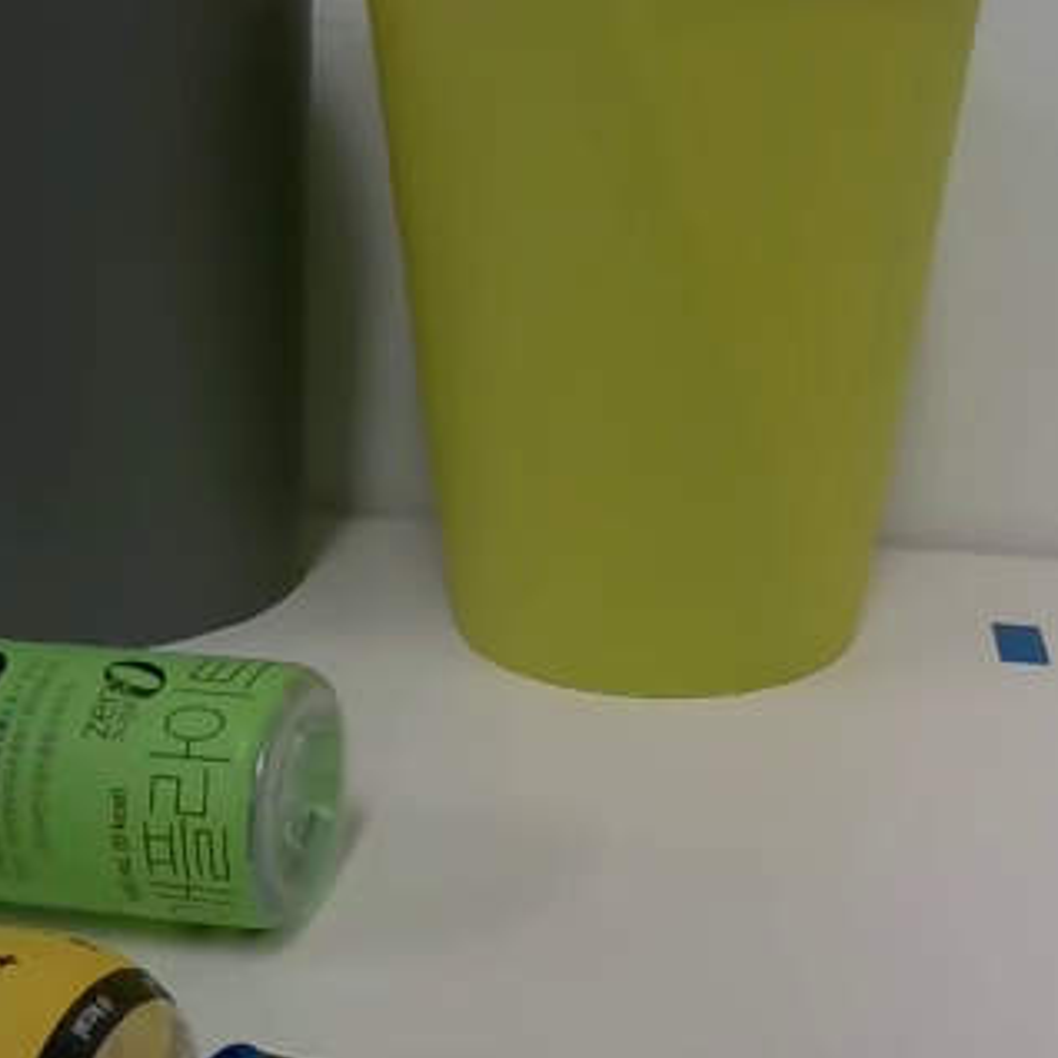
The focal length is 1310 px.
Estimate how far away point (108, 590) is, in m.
0.444
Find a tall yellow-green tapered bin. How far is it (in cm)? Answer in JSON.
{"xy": [667, 264], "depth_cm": 37.2}
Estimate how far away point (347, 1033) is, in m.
0.287
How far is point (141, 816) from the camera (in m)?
0.286
